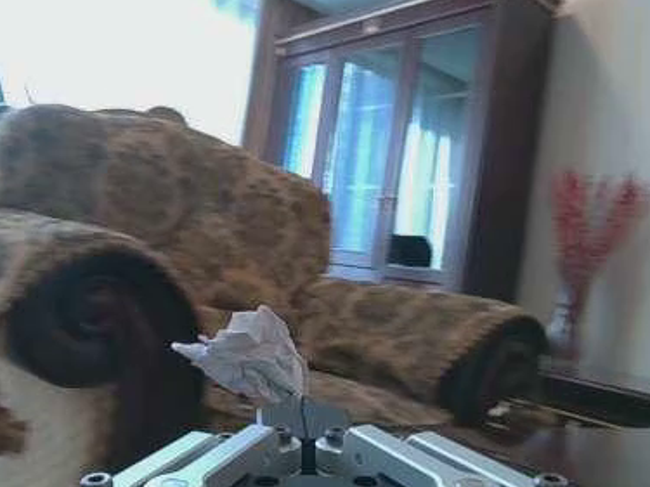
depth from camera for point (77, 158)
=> 1357 millimetres
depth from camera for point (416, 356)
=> 1346 millimetres
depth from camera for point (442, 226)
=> 2789 millimetres
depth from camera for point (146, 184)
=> 1470 millimetres
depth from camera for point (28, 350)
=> 775 millimetres
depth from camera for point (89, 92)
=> 3160 millimetres
